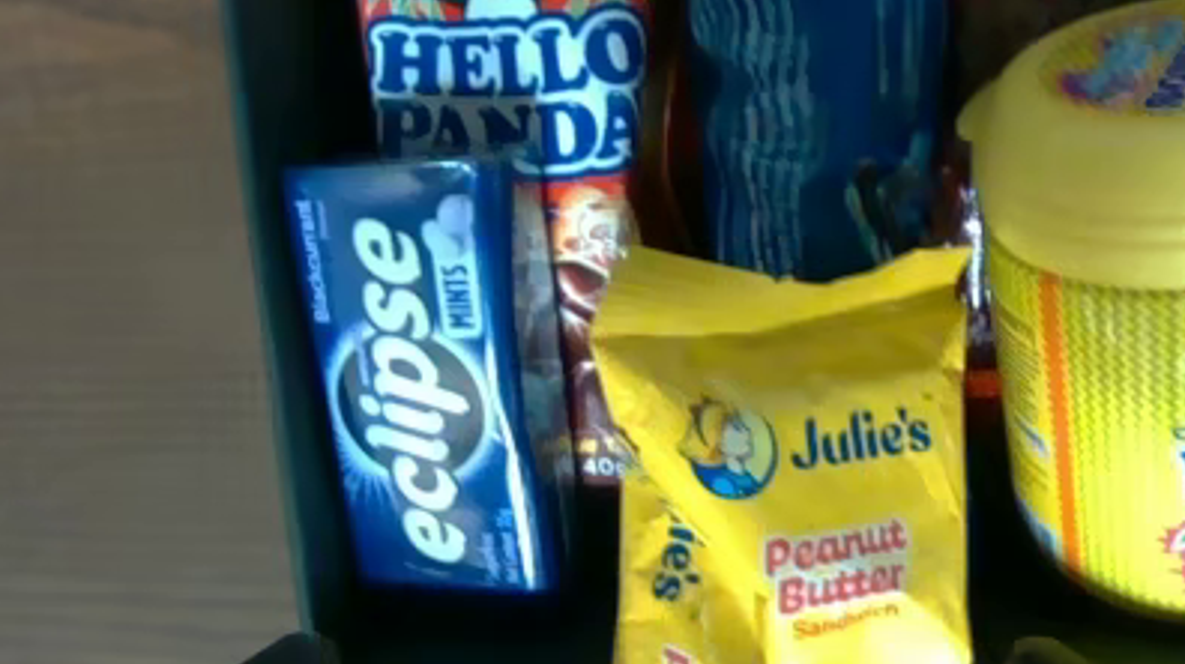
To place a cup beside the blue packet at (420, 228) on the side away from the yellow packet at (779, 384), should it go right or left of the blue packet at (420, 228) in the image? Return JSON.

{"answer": "left"}

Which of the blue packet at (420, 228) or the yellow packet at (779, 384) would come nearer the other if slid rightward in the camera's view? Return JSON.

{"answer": "the blue packet"}

